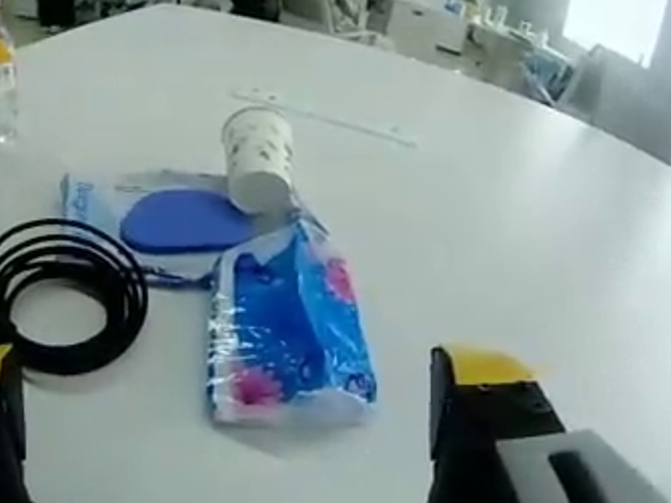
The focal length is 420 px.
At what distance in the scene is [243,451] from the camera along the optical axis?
222 mm

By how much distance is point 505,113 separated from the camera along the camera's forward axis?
909 mm

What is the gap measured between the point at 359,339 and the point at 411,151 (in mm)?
366

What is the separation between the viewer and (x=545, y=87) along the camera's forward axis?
7.499 feet

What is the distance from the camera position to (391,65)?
3.175ft

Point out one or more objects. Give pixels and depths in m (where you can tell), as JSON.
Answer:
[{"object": "cable", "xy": [65, 287]}, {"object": "tissue pack", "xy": [289, 325], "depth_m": 0.267}, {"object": "counter", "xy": [539, 241], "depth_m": 0.492}, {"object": "blue disc", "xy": [183, 219], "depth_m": 0.338}, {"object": "paper cup", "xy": [259, 161], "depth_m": 0.341}]

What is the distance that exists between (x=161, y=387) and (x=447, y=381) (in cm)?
19.0

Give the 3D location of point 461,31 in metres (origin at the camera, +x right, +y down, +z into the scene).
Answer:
(1.086, -1.633, 2.912)

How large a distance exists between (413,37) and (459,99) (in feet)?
7.851

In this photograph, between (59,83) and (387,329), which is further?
(59,83)

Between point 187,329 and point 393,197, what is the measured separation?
0.945 ft

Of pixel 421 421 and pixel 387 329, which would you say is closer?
pixel 421 421

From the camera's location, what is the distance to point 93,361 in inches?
8.71

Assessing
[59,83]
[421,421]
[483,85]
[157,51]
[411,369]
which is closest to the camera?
[421,421]

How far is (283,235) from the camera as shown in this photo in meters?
0.310

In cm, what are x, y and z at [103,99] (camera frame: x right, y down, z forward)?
(-31.4, -20.5, 48.8)

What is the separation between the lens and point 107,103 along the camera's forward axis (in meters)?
0.480

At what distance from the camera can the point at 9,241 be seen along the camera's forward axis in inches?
10.51
